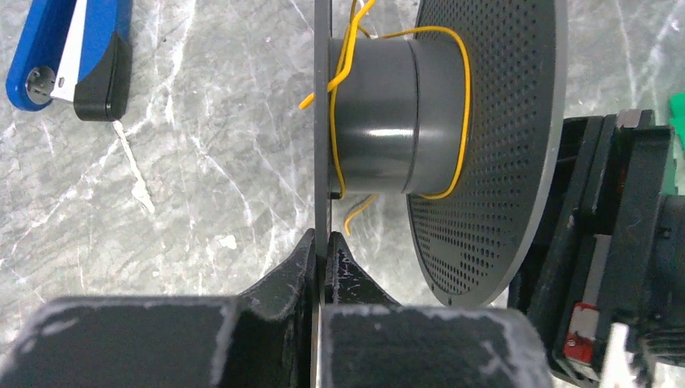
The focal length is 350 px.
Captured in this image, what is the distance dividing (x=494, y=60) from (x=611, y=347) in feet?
0.342

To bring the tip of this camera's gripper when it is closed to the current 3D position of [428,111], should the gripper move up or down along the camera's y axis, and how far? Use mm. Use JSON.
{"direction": "up", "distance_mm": 54}

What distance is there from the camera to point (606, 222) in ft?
0.435

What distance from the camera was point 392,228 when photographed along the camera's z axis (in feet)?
0.964

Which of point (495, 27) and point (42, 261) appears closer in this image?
point (495, 27)

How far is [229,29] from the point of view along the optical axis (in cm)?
28.3

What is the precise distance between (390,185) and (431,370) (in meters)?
0.142

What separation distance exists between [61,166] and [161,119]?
0.281 ft

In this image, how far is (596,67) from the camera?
12.12 inches

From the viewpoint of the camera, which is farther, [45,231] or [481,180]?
[45,231]

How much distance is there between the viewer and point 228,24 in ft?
0.928

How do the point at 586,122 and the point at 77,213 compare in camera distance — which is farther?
the point at 77,213

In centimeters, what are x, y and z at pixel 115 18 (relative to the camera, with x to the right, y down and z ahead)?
(-16.5, -13.0, 25.2)

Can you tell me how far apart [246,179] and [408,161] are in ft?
0.542

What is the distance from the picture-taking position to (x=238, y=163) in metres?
0.284

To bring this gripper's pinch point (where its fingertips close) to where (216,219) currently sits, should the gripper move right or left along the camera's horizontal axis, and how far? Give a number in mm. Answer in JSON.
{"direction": "left", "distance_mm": 96}

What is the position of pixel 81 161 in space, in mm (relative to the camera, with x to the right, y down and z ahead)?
(-207, -28, 274)

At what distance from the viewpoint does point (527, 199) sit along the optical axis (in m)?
0.114

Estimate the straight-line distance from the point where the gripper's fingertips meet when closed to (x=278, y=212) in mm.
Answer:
145

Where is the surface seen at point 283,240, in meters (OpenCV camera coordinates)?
(-0.048, 0.036, 0.287)

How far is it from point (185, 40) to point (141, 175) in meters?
0.115

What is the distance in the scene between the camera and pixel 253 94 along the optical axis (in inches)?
11.21

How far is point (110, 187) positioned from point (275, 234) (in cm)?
13.7

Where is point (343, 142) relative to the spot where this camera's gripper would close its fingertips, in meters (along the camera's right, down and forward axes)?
(0.007, -0.041, 0.005)

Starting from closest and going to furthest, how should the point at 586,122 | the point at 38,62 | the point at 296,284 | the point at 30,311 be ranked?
the point at 296,284 → the point at 586,122 → the point at 38,62 → the point at 30,311

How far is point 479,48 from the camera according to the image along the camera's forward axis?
0.142m

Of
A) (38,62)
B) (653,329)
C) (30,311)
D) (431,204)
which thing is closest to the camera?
(653,329)
